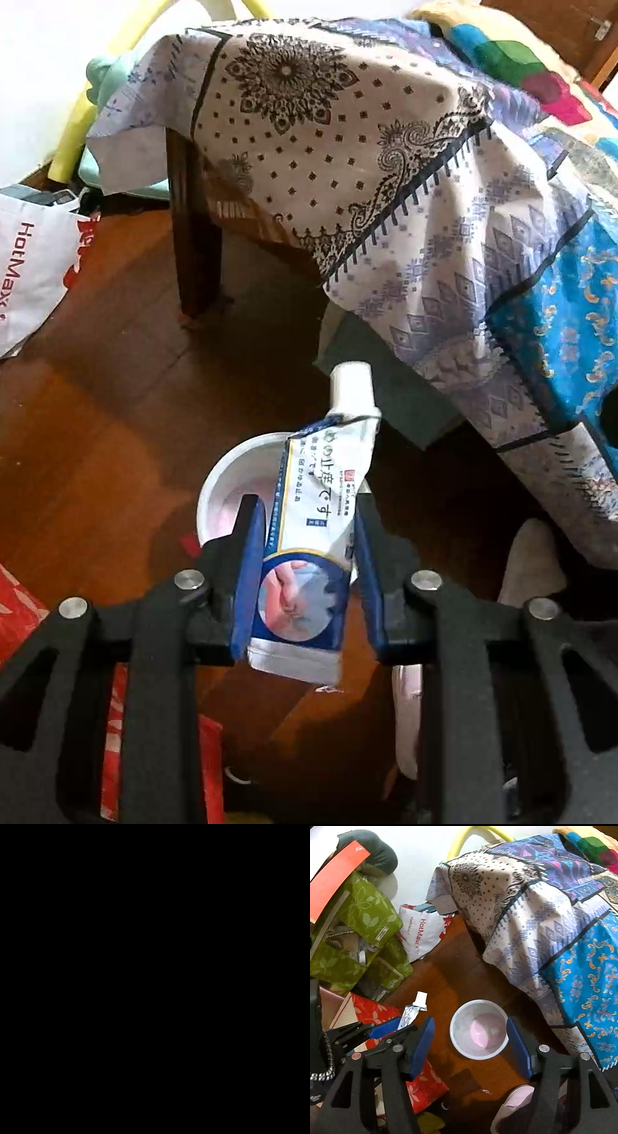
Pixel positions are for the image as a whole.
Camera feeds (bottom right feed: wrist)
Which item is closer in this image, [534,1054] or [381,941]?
[534,1054]

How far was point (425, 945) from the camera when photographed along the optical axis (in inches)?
30.20

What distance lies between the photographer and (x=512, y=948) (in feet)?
0.789

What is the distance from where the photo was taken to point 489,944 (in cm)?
26.5

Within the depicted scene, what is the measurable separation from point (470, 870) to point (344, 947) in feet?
1.534

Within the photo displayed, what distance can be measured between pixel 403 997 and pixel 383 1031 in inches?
25.00

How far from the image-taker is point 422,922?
2.233 feet

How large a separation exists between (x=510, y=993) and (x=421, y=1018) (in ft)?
1.419

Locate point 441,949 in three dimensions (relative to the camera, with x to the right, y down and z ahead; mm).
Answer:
(-124, -167, 791)

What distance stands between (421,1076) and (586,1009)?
557mm

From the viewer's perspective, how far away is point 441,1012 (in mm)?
663

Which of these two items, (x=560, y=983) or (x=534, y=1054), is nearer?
(x=534, y=1054)

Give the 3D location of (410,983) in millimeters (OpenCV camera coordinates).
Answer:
(-295, 17, 776)

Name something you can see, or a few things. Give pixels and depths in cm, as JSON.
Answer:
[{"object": "bin", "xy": [478, 1032], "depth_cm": 55.8}]

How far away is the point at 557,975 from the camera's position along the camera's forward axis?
7.55 inches

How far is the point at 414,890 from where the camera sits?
2.564 ft

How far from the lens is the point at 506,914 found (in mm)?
207

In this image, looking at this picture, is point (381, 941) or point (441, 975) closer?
point (381, 941)
